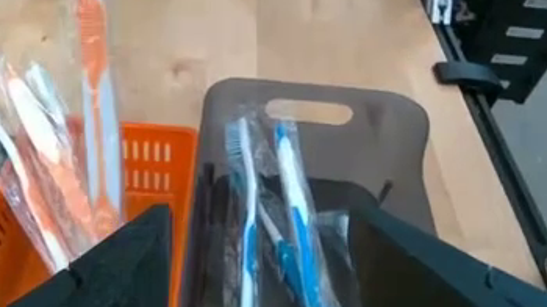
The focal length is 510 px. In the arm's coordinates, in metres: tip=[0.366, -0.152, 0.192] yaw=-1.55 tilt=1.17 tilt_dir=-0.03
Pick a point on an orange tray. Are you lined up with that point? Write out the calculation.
Orange tray: at (152, 165)
Going straight down, the gripper lands: below the picture
Error right in the picture ≈ -0.034 m
Error up in the picture ≈ 0.163 m
Picture right, in the arm's axes = (cos(yaw), sin(yaw)) = (cos(-1.55), sin(-1.55)) = (0.021, -1.000)
Picture up, in the arm's axes = (-sin(yaw), cos(yaw)) = (1.000, 0.021)
Move = error right * picture right + error up * picture up = -0.034 * (0.021, -1.000) + 0.163 * (1.000, 0.021) = (0.162, 0.037) m
Goal = tip + move = (0.366, -0.152) + (0.162, 0.037) = (0.528, -0.115) m
Distance to move = sqrt(0.162^2 + 0.037^2) = 0.166 m
Lined up (within 0.02 m)? 0.166 >= 0.02, so no
